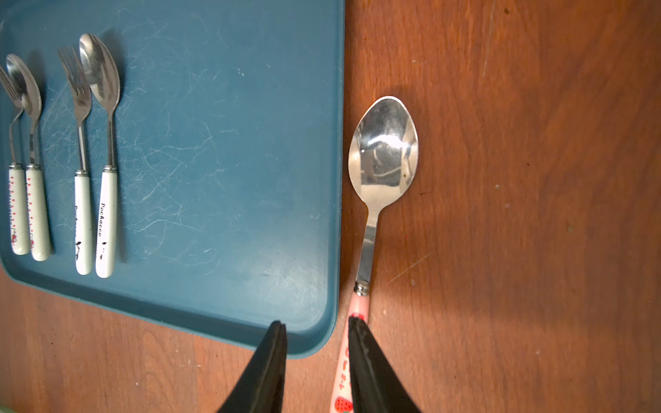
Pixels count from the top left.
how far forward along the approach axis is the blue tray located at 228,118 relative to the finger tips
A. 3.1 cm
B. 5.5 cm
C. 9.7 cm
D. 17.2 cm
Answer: C.
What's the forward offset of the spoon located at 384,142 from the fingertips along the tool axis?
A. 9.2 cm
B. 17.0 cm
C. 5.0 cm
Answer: C.
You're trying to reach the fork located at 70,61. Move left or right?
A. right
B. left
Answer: B.
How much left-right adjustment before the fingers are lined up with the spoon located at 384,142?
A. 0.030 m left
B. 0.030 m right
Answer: B.
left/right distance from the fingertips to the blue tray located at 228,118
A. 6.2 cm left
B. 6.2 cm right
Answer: A.
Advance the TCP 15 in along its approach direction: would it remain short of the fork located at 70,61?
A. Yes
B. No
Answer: B.
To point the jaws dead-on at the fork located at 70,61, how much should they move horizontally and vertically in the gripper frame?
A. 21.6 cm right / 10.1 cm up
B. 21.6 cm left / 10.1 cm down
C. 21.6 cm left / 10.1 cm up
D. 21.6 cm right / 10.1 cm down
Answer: C.
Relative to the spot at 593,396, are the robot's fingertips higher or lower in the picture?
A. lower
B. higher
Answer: B.
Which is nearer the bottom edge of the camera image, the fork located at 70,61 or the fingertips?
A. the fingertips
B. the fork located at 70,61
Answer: A.
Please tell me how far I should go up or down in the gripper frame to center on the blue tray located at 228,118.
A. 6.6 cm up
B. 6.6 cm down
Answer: A.
